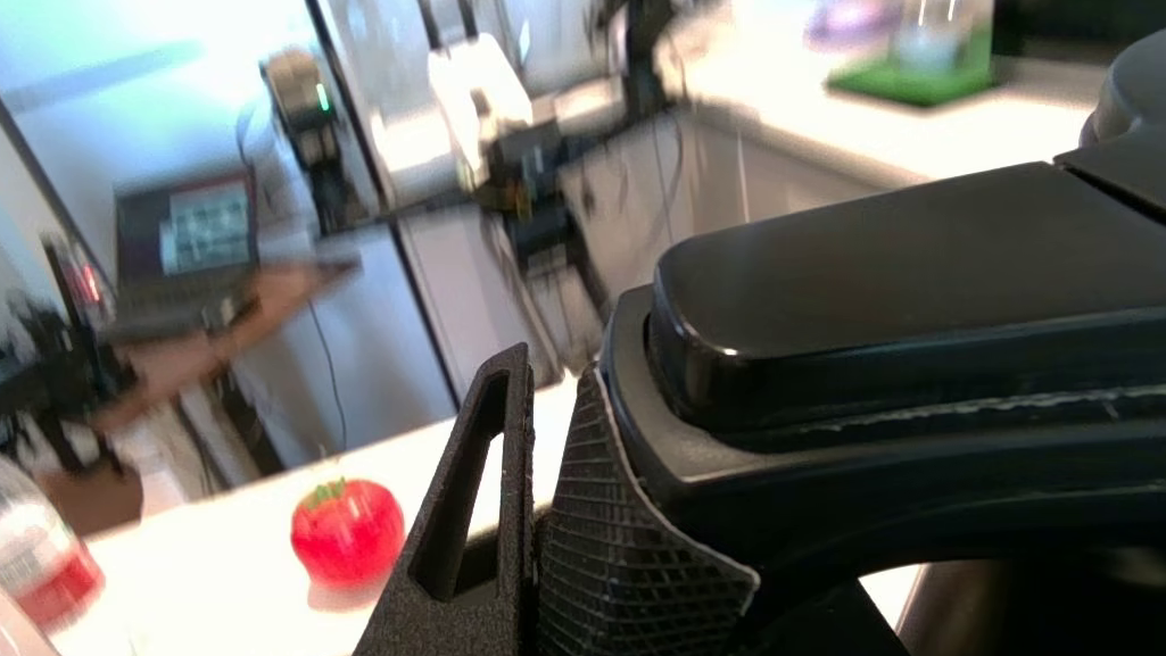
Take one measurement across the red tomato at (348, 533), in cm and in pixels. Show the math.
Actual size ≈ 7.8 cm
Edge pixels: (348, 479), (348, 594)
Size in pixels = 594 − 479 = 115 px
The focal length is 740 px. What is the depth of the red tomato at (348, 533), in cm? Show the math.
Depth = focal length × actual size / size in pixels = 740 × 7.8 / 115 = 50.2 cm
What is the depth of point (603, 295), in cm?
149.6
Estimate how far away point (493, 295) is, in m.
1.84
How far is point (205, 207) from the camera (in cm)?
141.7
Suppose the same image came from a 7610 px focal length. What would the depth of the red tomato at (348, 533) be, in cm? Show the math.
Depth = focal length × actual size / size in pixels = 7610 × 7.8 / 115 = 516.2 cm
